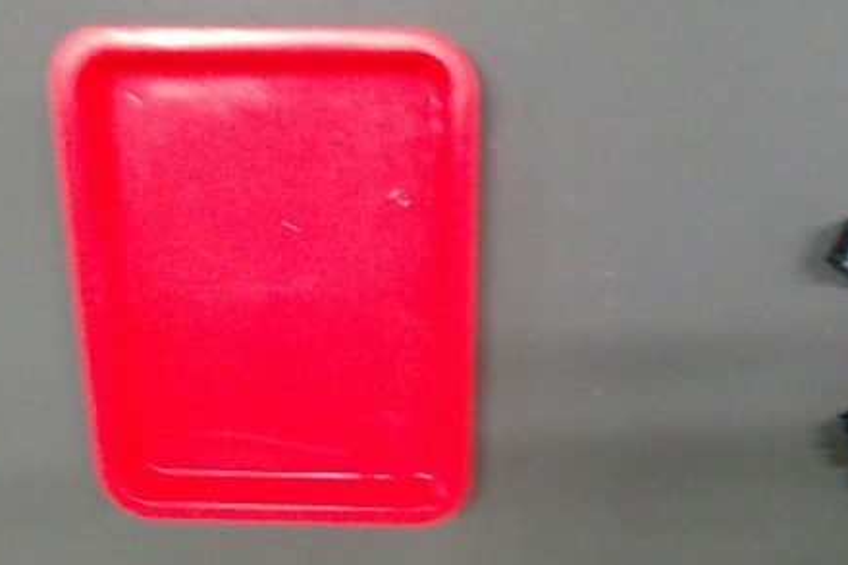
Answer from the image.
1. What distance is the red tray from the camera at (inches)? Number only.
19.7
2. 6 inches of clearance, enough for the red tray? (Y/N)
N
